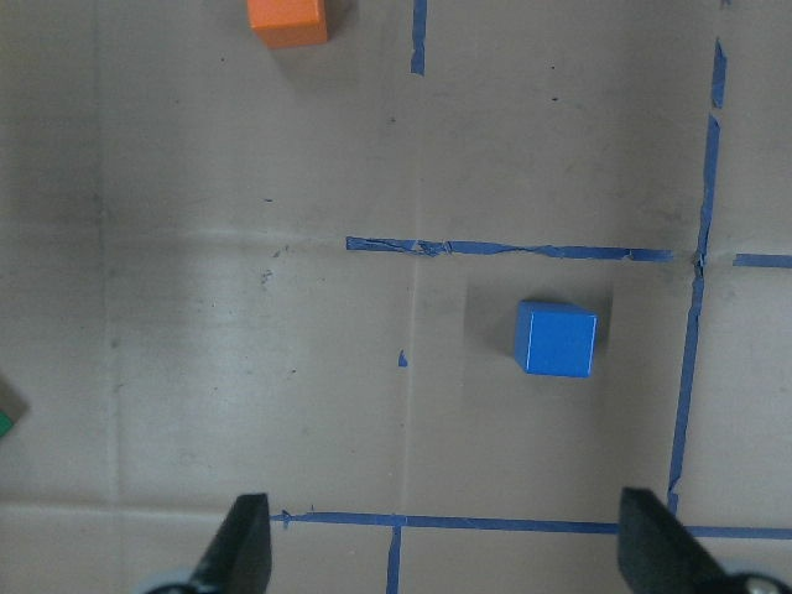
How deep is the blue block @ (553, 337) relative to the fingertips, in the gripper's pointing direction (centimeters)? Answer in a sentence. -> Depth-wise, along the approach, the blue block @ (553, 337) lies in front of the fingers by 26.9 cm.
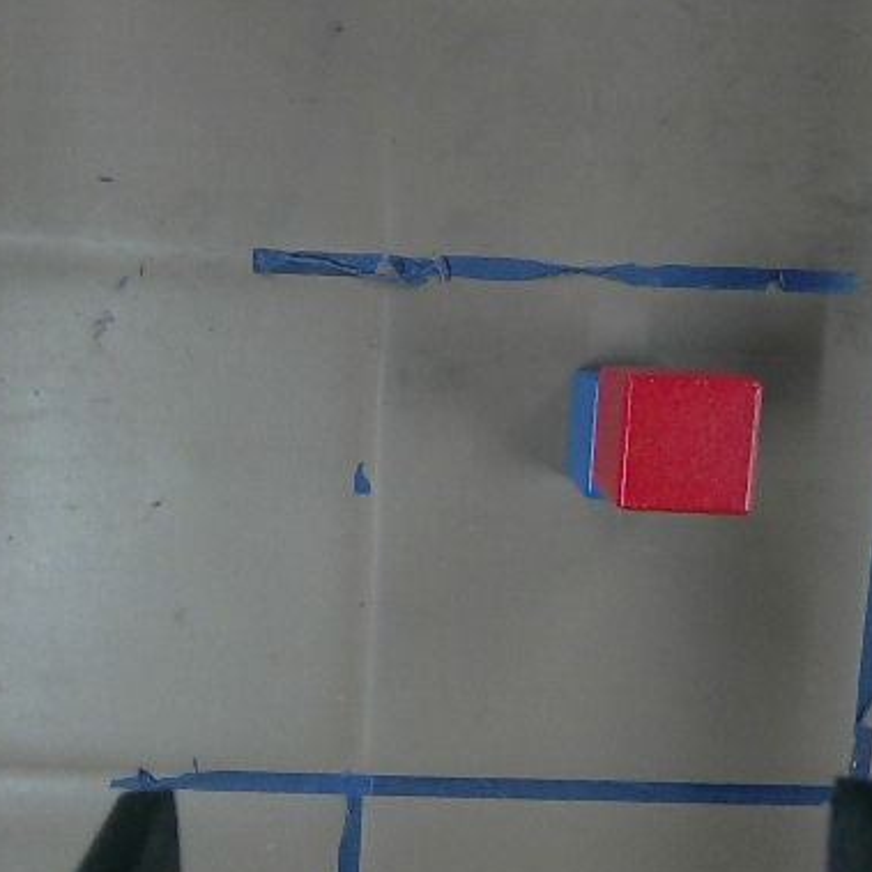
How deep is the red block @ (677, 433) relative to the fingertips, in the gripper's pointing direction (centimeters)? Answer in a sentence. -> Depth-wise, along the approach, the red block @ (677, 433) lies in front of the fingers by 23.1 cm.
